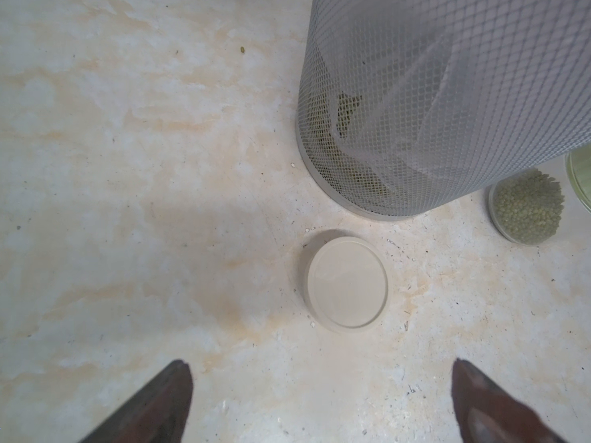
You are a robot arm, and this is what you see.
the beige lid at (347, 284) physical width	0.078 meters
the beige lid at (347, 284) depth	0.241 meters
